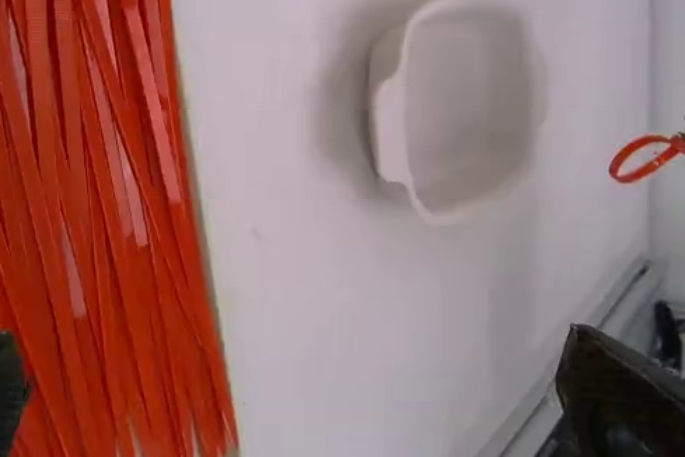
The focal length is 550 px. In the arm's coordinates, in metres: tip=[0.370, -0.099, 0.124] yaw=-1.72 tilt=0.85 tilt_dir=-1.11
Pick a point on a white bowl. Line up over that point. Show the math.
White bowl: pixel (455, 73)
Spot straight below the gripper: (24, 252)
Error right in the image ≈ 0.319 m
Error up in the image ≈ 0.098 m
Image right, in the arm's axes = (cos(yaw), sin(yaw)) = (cos(-1.72), sin(-1.72)) = (-0.149, -0.989)
Image up, in the arm's axes = (-sin(yaw), cos(yaw)) = (0.989, -0.149)
Move = error right · image right + error up · image up = 0.319 · (-0.149, -0.989) + 0.098 · (0.989, -0.149) = (0.049, -0.330) m
Target = tip + move = (0.370, -0.099) + (0.049, -0.330) = (0.419, -0.429) m
Length of the move = √(0.049² + (-0.330)²) = 0.334 m
Lined up before moving (within 0.02 m)? 0.334 ≥ 0.02, so no
